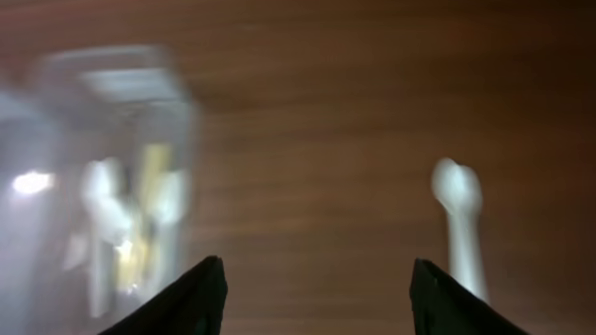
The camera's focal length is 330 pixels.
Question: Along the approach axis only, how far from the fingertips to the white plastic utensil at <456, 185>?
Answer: Projected onto the approach axis, the distance from the fingertips to the white plastic utensil at <456, 185> comes to 237 millimetres.

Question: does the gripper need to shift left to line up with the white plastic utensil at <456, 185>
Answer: no

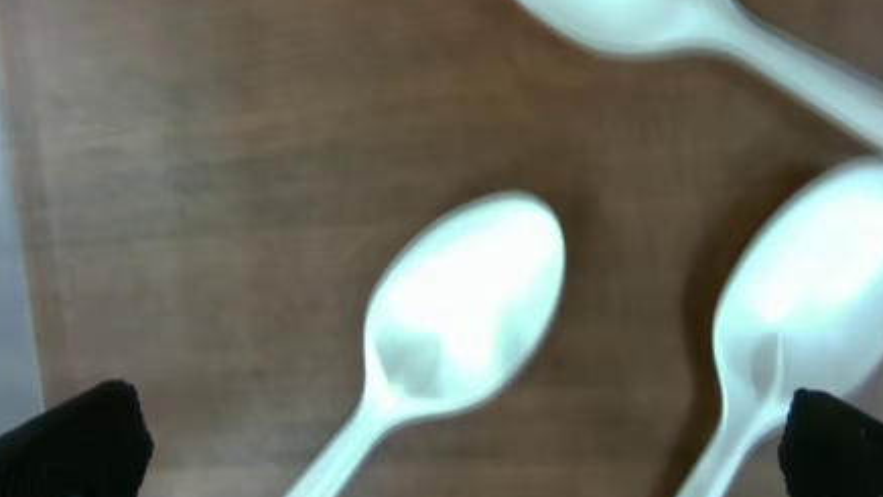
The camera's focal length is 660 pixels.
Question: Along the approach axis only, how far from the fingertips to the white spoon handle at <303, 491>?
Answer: Projected onto the approach axis, the distance from the fingertips to the white spoon handle at <303, 491> comes to 51 millimetres.

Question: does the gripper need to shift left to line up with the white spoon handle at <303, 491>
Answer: yes

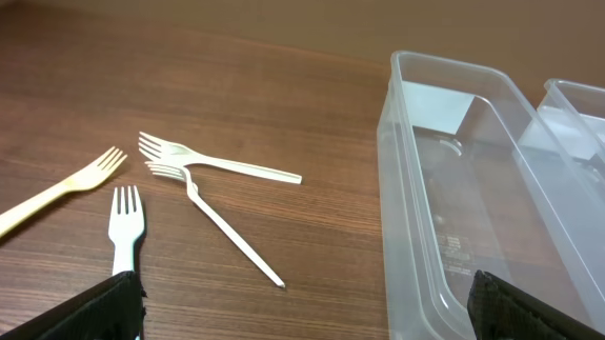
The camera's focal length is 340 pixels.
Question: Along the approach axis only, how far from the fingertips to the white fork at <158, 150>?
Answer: Projected onto the approach axis, the distance from the fingertips to the white fork at <158, 150> comes to 248 millimetres.

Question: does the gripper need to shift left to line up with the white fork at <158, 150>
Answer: yes

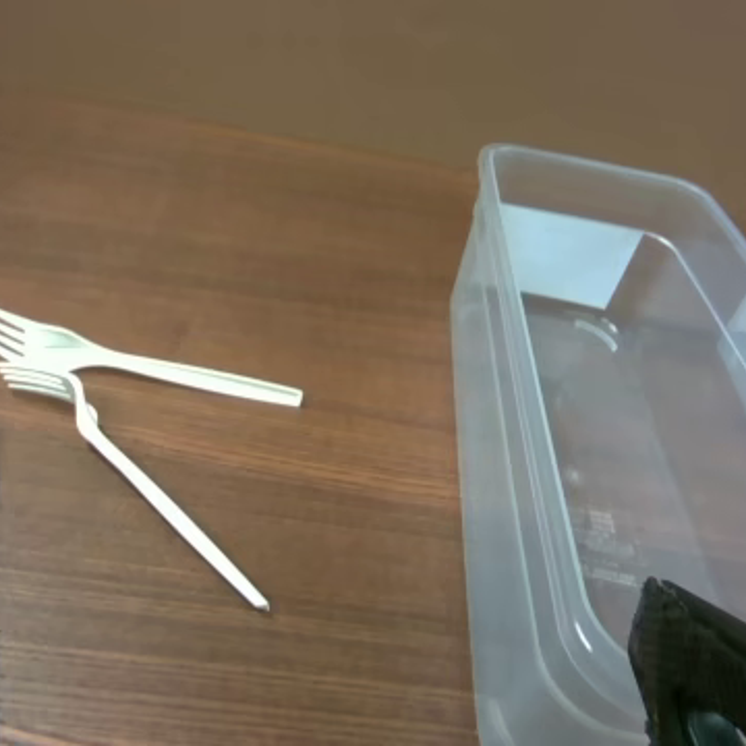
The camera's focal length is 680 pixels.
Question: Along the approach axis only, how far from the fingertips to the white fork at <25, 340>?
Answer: Projected onto the approach axis, the distance from the fingertips to the white fork at <25, 340> comes to 247 millimetres.

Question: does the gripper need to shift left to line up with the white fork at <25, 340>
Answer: yes

